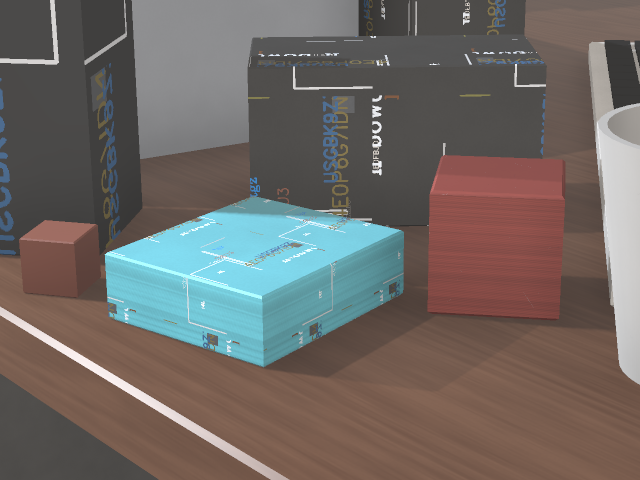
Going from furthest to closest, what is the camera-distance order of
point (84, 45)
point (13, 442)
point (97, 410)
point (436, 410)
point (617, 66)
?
point (13, 442) > point (617, 66) > point (84, 45) > point (97, 410) > point (436, 410)

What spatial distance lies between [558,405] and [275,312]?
10.1 centimetres

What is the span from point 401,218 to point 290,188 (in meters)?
0.051

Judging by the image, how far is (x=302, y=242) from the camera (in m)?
0.539

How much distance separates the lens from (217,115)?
756mm

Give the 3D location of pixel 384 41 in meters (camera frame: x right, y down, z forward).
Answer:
(0.030, -0.091, 0.659)

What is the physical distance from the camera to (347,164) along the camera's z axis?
2.054 ft

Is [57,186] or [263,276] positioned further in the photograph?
[57,186]

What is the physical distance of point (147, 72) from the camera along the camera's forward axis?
0.729 m

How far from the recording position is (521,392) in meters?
0.477

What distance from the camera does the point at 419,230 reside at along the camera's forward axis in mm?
632

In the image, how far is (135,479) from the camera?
1.502 m

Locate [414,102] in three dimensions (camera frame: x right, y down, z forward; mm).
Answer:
(41, -59, 617)

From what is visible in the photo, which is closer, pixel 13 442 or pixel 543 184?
pixel 543 184

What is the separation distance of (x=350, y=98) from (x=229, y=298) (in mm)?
151

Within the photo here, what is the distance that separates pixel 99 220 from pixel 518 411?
0.217 meters

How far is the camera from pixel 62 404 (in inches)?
20.63
